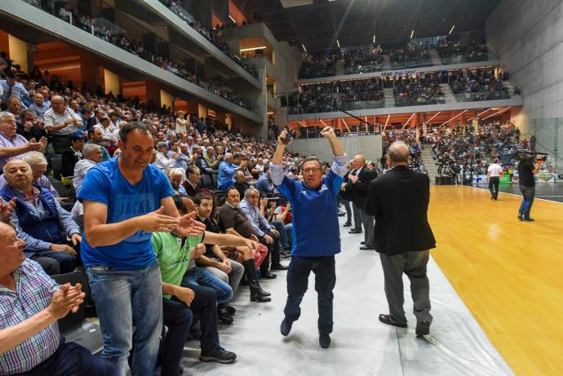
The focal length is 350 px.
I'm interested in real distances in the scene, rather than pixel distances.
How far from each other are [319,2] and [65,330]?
3005cm

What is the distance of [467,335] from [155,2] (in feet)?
54.9

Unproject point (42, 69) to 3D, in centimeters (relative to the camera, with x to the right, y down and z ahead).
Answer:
(-1101, -546, 1603)

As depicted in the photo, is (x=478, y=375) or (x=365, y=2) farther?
(x=365, y=2)

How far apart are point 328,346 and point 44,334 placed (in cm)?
213

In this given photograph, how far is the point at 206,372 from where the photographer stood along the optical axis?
2.59 m

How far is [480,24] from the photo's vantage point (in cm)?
3397

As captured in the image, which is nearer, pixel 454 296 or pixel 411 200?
pixel 411 200

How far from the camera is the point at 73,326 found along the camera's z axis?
241 centimetres

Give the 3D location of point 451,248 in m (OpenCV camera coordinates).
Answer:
(2.98, 1.06, 6.09)

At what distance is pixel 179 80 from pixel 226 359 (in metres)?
17.1

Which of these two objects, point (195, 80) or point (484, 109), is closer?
point (195, 80)

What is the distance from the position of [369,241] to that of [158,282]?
5.03 meters

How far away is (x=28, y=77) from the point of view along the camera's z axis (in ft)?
33.2

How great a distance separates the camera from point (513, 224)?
25.7ft

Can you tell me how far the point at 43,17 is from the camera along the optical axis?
1012 cm

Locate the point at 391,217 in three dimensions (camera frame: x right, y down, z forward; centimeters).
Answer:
(99, 26, 313)

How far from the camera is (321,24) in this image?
105 feet

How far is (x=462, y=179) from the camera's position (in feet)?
73.5

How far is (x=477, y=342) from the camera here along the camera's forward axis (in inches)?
115

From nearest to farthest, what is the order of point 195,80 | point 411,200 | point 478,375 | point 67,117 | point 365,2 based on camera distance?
point 478,375 < point 411,200 < point 67,117 < point 195,80 < point 365,2

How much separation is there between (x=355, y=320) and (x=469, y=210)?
8519 mm

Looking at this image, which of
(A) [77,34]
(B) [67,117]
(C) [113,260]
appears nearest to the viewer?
(C) [113,260]
